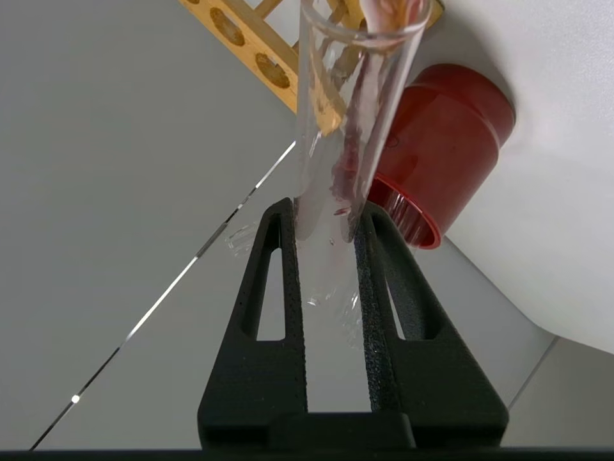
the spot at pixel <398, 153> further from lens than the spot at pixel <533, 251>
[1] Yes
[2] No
2
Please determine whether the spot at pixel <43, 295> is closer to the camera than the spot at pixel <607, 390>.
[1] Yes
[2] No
1
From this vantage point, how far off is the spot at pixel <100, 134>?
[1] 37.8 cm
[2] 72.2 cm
1
